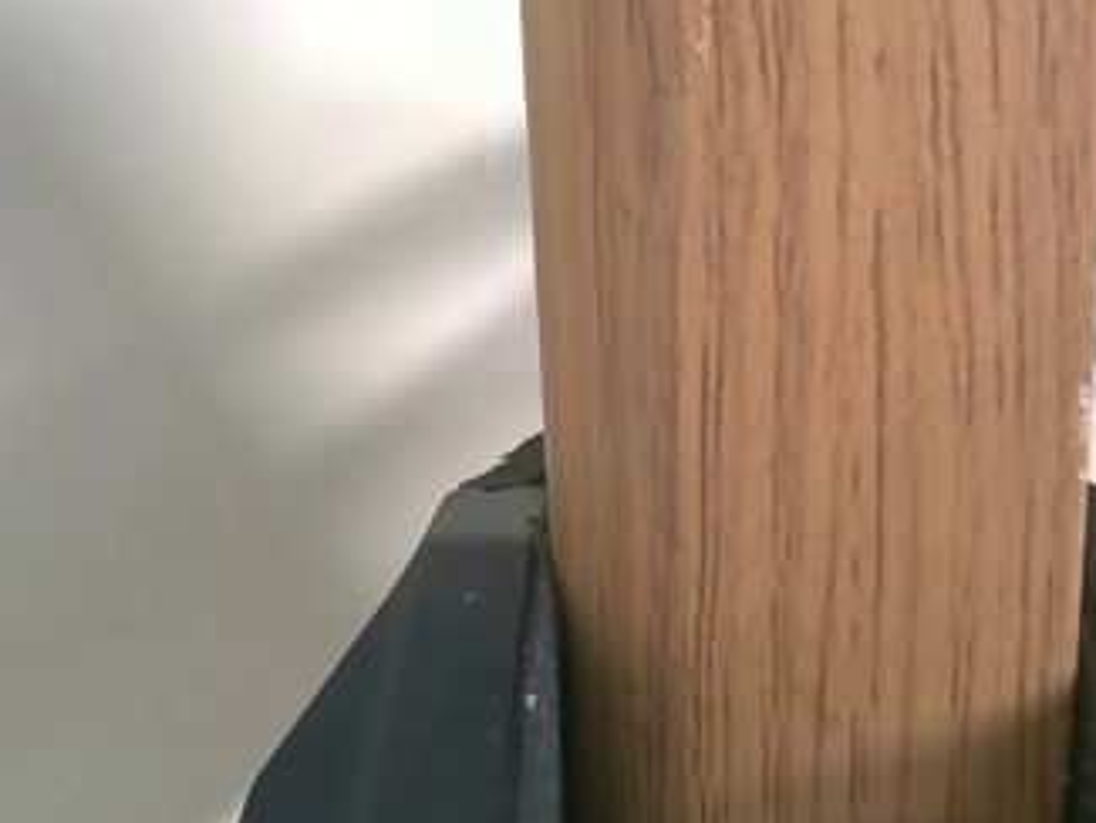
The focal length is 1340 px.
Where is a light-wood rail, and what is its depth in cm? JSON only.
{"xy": [800, 376], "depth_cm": 6.4}
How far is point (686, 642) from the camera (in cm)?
6.6
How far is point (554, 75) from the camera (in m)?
0.070
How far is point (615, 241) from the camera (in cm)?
6.6
